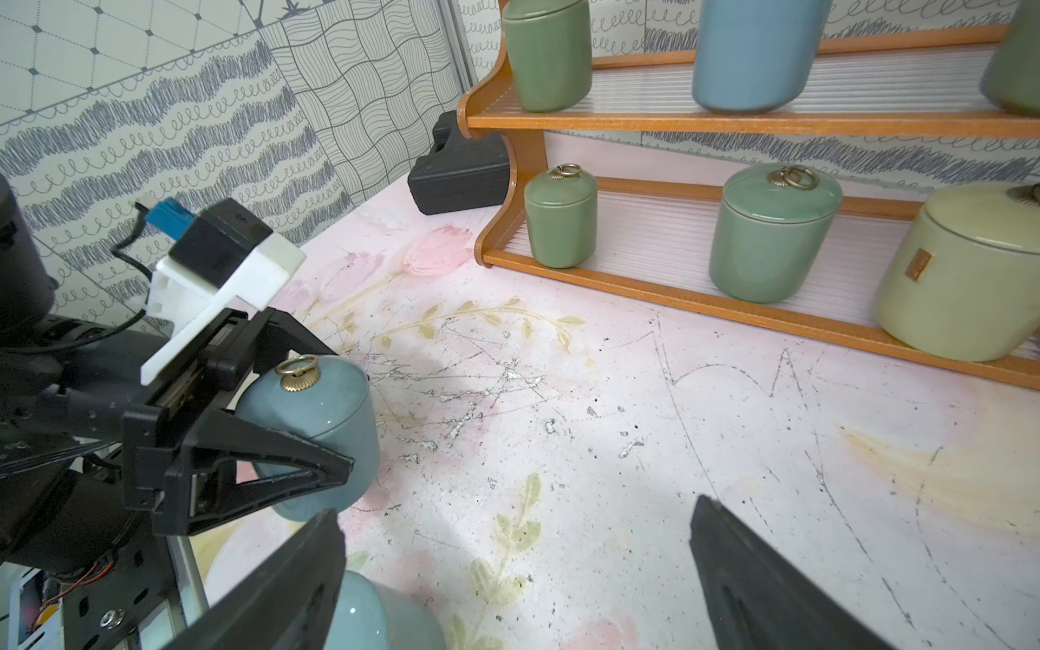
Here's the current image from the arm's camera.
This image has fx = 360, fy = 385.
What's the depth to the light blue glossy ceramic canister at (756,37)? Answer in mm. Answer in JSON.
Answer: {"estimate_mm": 229}
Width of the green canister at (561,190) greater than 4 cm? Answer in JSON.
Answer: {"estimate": true}
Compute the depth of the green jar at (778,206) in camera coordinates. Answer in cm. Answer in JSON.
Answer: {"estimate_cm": 27.3}
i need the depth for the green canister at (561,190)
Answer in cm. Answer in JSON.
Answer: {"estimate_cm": 35.4}
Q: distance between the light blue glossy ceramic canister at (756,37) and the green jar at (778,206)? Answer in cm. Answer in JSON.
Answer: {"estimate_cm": 10.8}
